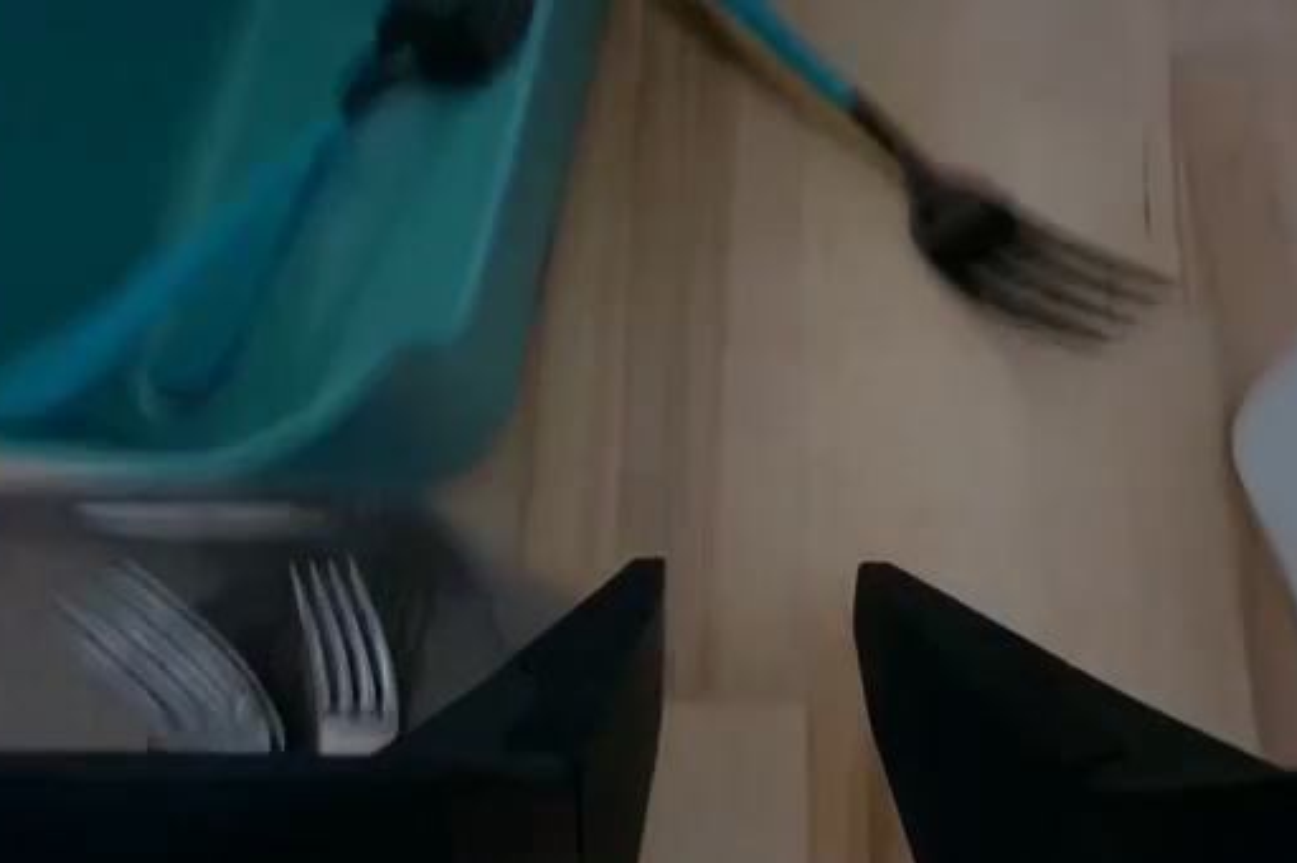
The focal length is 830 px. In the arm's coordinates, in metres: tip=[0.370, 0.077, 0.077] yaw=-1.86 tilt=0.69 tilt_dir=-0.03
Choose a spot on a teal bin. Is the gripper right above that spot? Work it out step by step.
Teal bin: at (100, 118)
Spot straight below the gripper: (823, 658)
Error right in the image ≈ -0.171 m
Error up in the image ≈ 0.133 m
Image right, in the arm's axes = (cos(yaw), sin(yaw)) = (cos(-1.86), sin(-1.86)) = (-0.285, -0.958)
Image up, in the arm's axes = (-sin(yaw), cos(yaw)) = (0.958, -0.285)
Move = error right × image right + error up × image up = -0.171 × (-0.285, -0.958) + 0.133 × (0.958, -0.285) = (0.176, 0.126) m
Goal = tip + move = (0.370, 0.077) + (0.176, 0.126) = (0.546, 0.203) m
Distance to move = √(0.176² + 0.126²) = 0.216 m
Lined up (within 0.02 m)? 0.216 ≥ 0.02, so no
